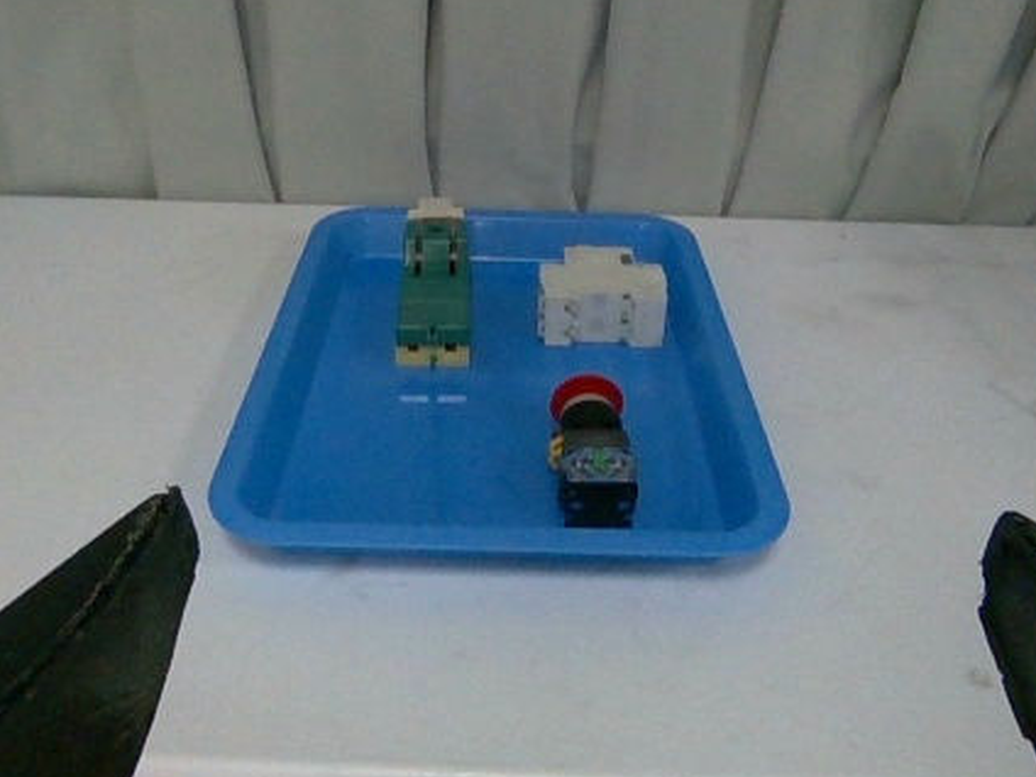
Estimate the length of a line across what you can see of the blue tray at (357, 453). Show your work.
Actual size ≈ 25.9 cm
Edge pixels: (256, 377), (749, 391)
Size in pixels = sqrt((749 - 256)^2 + (391 - 377)^2) = 493 px
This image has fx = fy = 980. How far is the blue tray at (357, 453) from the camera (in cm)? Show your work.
Distance from the camera = focal length * actual size / size in pixels = 980 * 25.9 / 493 = 51.5 cm
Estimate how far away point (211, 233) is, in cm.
71.8
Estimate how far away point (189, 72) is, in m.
0.706
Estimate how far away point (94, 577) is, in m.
0.083
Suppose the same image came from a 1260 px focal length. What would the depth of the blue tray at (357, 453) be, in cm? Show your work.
Distance from the camera = focal length * actual size / size in pixels = 1260 * 25.9 / 493 = 66.2 cm
